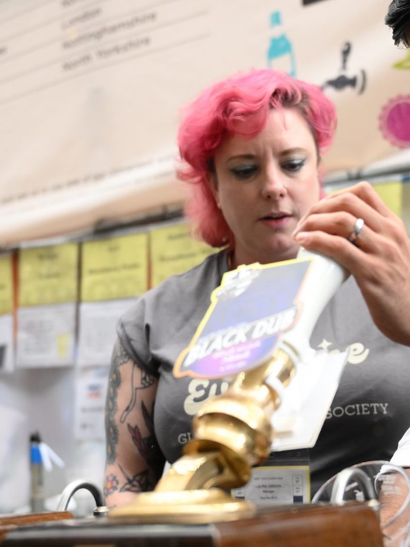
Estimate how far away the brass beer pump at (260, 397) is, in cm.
68.8
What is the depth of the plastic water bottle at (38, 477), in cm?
252.5
